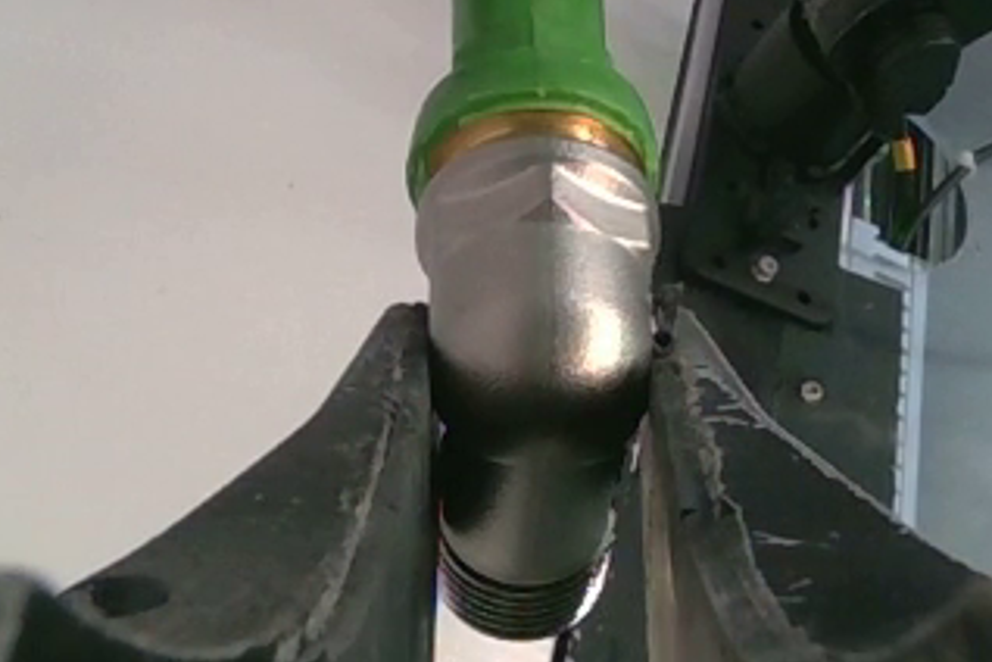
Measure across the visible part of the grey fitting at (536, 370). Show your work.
Actual span ≈ 5.1 cm
Edge pixels: (536, 138), (536, 635)
Span in the image = 635 - 138 = 497 px
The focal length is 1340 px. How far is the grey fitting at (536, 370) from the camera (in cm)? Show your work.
Distance from the camera = focal length * actual span / span in the image = 1340 * 5.1 / 497 = 13.8 cm
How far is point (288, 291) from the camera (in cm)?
47.6
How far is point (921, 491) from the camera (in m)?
0.534
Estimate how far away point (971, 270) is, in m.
0.614
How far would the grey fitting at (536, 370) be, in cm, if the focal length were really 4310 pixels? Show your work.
Distance from the camera = focal length * actual span / span in the image = 4310 * 5.1 / 497 = 44.2 cm
